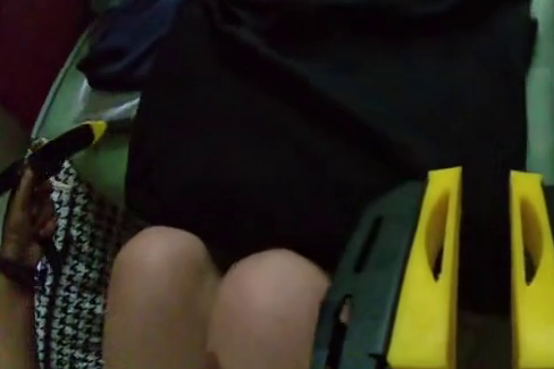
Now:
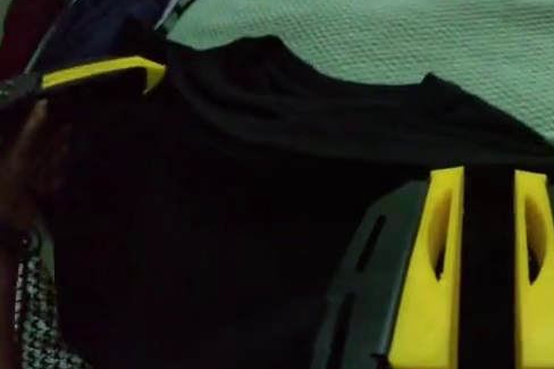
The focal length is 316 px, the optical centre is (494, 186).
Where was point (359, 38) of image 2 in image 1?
out of view
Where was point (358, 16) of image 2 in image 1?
out of view
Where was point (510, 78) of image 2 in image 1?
out of view
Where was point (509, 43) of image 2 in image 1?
out of view
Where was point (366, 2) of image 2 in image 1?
out of view
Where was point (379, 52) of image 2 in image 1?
out of view
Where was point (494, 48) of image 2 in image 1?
out of view
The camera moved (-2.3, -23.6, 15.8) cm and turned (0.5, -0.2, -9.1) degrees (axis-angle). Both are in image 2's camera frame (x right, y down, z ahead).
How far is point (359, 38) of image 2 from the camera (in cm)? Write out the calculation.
Same point in image 1: out of view, so can't triangulate
Depth ~ 25.5 cm
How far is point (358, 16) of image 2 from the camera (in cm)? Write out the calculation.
Same point in image 1: out of view, so can't triangulate
Depth ~ 26.4 cm
